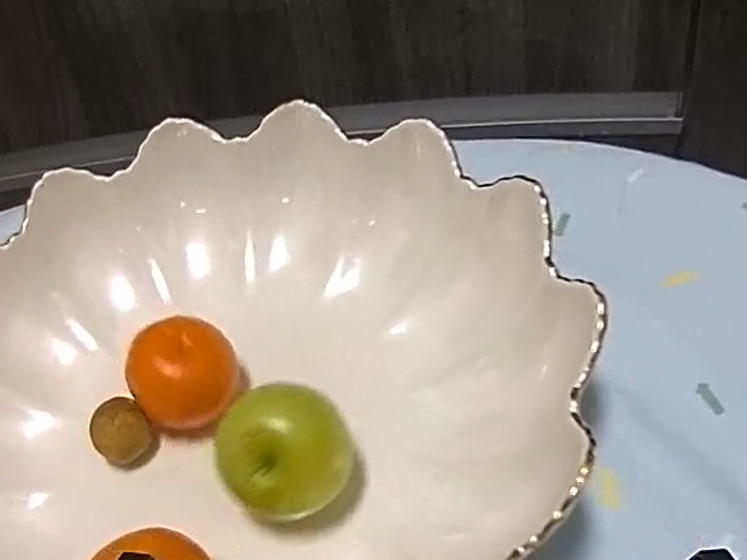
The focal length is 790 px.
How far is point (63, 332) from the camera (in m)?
0.337
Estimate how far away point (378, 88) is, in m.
0.537
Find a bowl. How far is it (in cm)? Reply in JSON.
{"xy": [364, 273], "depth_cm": 34.4}
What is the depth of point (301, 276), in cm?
35.2
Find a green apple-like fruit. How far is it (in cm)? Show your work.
Position in the image: (280, 447)
Opposite edges: (252, 389), (314, 513)
Size in pixels = sqrt((314 - 252)^2 + (513 - 389)^2) = 139 px
Actual size ≈ 4.7 cm
Depth = focal length * actual size / size in pixels = 790 * 4.7 / 139 = 26.7 cm
